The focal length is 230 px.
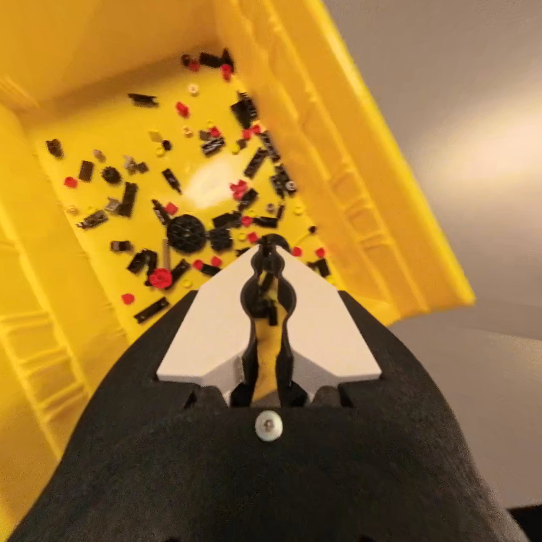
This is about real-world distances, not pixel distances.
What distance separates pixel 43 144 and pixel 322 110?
0.735 ft

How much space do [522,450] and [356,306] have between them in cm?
27.6

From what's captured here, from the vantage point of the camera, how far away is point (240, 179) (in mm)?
194

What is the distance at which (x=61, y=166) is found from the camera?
0.614 ft

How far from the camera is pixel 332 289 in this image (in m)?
0.097

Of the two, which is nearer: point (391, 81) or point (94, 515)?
point (94, 515)

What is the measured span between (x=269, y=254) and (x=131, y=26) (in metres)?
0.202

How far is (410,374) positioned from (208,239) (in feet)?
0.548

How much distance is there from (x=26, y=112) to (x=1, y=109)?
0.015 meters

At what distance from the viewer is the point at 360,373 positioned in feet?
0.213

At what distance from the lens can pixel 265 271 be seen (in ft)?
0.639

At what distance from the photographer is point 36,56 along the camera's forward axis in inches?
6.37

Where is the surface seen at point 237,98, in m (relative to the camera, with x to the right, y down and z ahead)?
(-0.030, -0.154, 0.204)

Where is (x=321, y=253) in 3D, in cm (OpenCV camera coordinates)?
(4.4, -1.5, 20.1)

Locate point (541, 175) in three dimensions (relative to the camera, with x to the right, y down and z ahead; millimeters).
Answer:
(272, -97, 229)

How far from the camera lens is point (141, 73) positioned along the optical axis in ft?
0.647

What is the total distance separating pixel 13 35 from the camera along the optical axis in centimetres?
14.9

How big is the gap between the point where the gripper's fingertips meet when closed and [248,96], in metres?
0.151

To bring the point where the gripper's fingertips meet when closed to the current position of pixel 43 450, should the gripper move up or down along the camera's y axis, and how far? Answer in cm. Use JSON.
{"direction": "down", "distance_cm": 9.7}

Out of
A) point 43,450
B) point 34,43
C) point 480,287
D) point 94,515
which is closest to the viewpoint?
point 94,515

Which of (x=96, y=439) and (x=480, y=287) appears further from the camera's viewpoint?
(x=480, y=287)

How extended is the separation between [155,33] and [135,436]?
269mm

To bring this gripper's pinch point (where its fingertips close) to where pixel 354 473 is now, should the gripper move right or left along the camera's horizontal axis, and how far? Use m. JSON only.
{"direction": "right", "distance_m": 0.016}

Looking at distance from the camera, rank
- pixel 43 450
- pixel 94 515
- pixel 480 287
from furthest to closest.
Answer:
1. pixel 480 287
2. pixel 43 450
3. pixel 94 515

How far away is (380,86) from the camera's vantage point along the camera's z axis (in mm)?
221

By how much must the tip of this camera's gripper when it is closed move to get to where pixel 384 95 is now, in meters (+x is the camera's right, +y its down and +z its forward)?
(0.110, -0.155, 0.068)

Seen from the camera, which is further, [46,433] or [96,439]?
[46,433]
